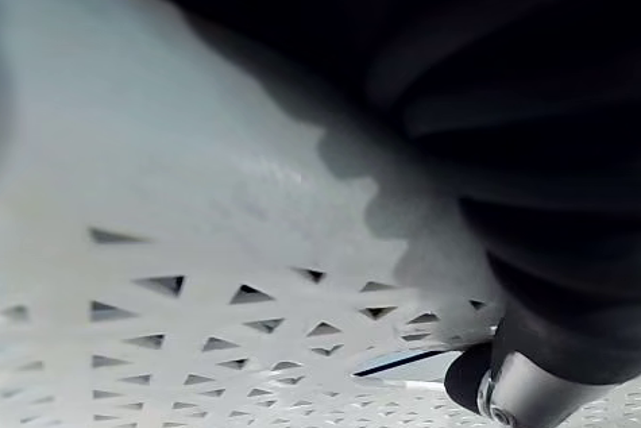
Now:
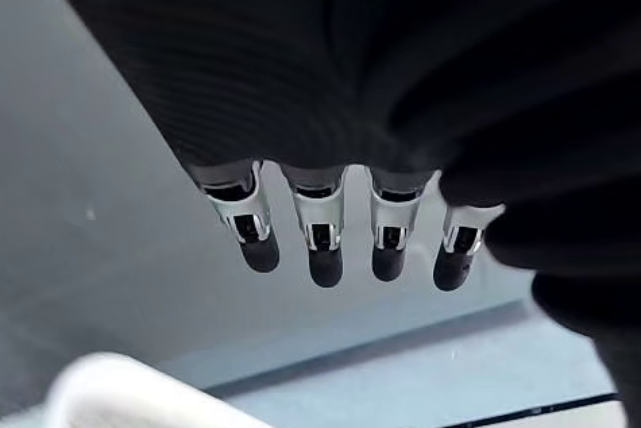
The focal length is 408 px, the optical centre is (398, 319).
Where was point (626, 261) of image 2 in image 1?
on the gripper
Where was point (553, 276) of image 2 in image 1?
on the gripper
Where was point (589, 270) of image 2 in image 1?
on the gripper
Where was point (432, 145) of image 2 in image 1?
on the gripper
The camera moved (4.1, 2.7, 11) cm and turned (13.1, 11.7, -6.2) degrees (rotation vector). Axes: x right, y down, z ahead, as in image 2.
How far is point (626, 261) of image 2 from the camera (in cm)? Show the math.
Match in image 1: it moves with the camera, so can't triangulate
Estimated depth: about 5.6 cm
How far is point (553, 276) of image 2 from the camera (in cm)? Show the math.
Match in image 1: it moves with the camera, so can't triangulate
Estimated depth: about 6.7 cm
